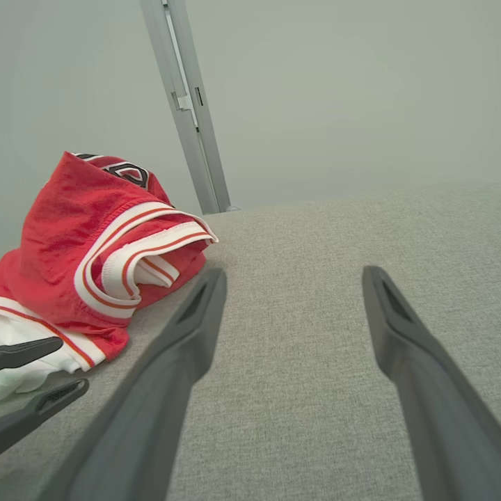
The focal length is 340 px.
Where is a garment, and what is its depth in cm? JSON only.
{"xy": [106, 255], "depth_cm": 25.6}
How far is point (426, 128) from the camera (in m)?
0.729
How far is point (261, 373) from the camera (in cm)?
23.4
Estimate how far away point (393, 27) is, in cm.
63.3
